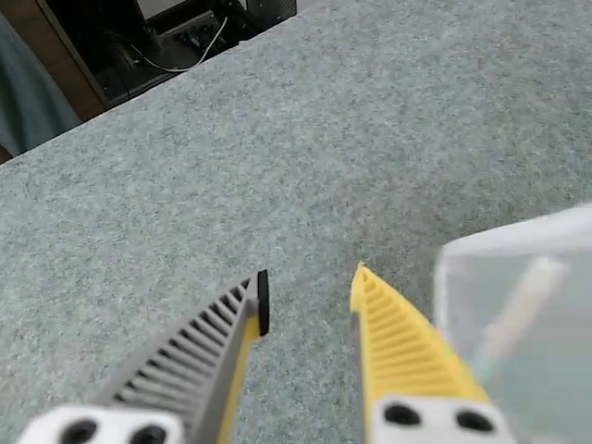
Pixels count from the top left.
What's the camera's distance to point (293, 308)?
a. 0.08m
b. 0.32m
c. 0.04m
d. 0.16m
b.
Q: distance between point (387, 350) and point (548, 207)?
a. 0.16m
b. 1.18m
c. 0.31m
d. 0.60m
c.
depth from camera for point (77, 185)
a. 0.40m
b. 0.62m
a.
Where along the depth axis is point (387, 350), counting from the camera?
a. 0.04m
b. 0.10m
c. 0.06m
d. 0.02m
b.
